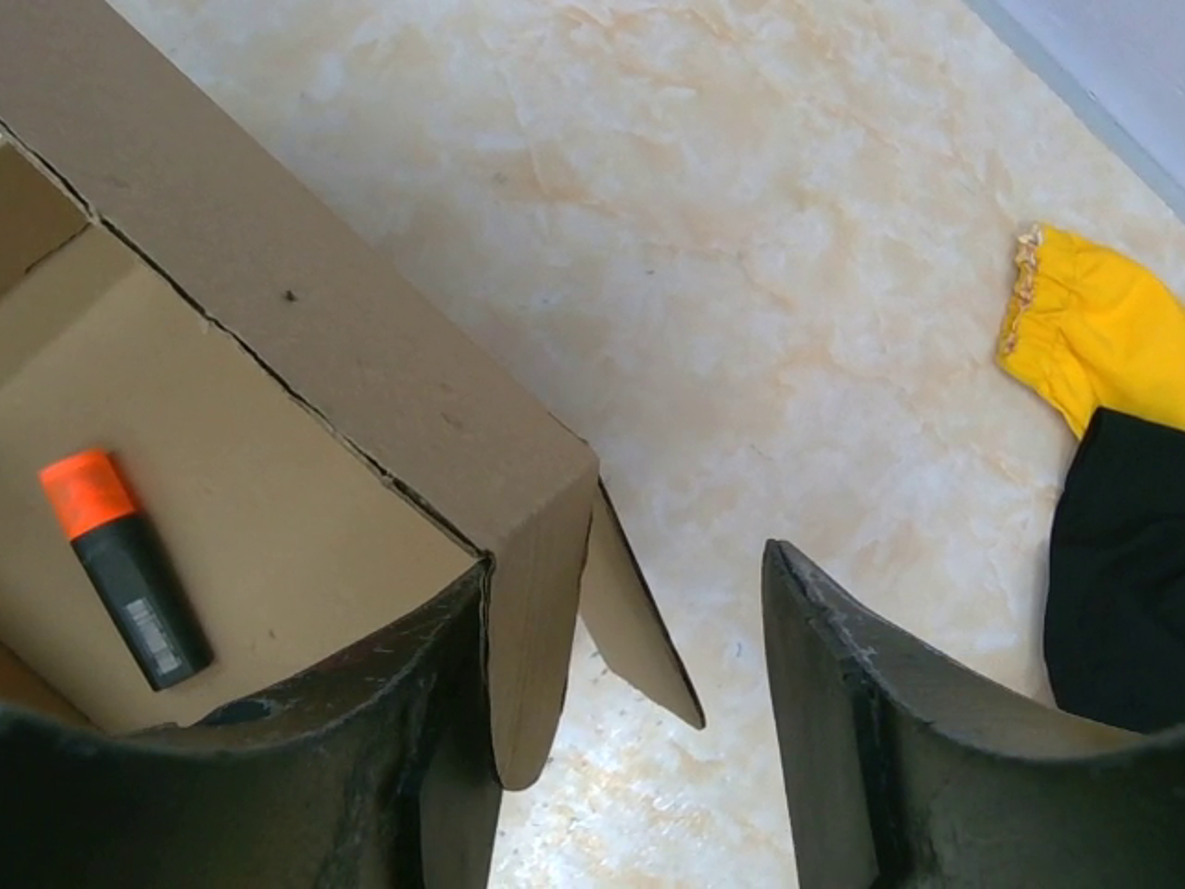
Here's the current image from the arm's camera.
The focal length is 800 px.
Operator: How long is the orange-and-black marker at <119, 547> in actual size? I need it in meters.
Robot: 0.105
